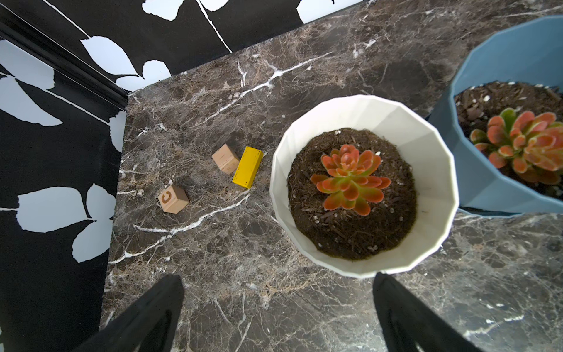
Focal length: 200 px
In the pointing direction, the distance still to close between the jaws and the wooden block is 19.6cm.
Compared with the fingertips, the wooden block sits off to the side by 16.2cm left.
